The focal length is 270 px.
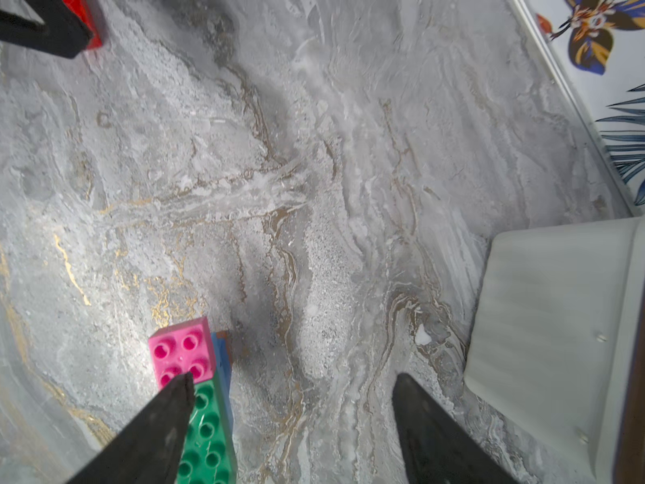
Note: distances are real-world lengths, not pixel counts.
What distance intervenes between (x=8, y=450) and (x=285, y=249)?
27.8 cm

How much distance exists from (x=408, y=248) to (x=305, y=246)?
11.7cm

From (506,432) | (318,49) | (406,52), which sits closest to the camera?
(318,49)

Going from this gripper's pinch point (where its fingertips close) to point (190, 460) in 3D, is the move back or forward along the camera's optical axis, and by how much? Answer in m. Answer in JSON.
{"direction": "forward", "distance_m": 0.047}

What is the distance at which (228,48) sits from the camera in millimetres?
254

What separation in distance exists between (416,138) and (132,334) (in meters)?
0.343

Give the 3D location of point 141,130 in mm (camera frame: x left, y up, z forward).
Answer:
(166, 96, 230)

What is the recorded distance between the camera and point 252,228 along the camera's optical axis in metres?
0.260

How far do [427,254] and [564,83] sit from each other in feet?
0.949

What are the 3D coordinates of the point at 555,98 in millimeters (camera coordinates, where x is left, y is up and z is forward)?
(-296, 172, 377)

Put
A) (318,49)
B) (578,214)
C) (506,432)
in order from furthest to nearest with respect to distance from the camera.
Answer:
(578,214) > (506,432) > (318,49)

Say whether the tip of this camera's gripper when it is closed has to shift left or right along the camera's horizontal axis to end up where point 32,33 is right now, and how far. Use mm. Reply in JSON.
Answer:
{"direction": "left", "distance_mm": 117}

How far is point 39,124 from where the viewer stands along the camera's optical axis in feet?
0.671

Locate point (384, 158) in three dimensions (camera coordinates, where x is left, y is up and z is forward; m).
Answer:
(-0.066, 0.086, 0.304)

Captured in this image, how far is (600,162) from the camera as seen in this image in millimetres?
396

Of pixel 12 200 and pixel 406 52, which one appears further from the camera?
pixel 406 52

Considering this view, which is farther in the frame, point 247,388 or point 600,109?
point 600,109

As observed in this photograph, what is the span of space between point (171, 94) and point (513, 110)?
394mm

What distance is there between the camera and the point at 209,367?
0.495 ft

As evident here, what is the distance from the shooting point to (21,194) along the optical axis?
0.659ft

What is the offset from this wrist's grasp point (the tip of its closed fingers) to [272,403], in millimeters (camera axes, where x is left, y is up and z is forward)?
(41, -98, 169)

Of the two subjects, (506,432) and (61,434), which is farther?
(506,432)

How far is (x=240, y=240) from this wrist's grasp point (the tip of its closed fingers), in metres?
0.183

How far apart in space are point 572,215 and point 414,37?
0.944 ft

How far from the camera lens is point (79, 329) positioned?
214mm

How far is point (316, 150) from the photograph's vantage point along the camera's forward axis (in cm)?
28.1

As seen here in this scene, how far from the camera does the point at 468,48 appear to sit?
0.338 metres
